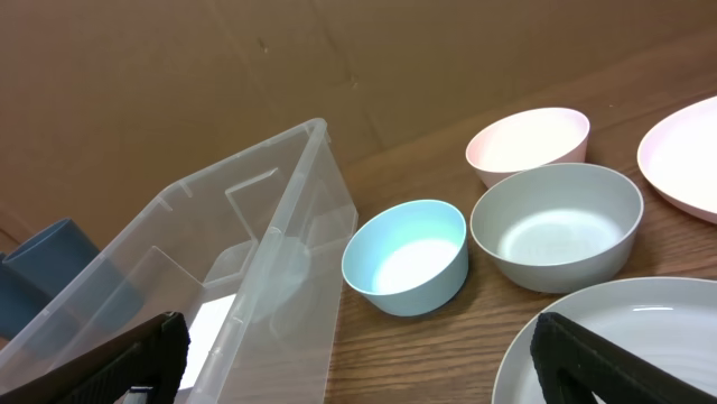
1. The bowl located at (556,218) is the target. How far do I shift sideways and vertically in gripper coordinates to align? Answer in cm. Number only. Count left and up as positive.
[-18.2, -8.0]
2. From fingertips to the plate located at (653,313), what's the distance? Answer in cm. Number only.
23.4
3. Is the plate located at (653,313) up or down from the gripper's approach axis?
down
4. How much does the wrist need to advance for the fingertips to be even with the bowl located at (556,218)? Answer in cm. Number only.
22.3
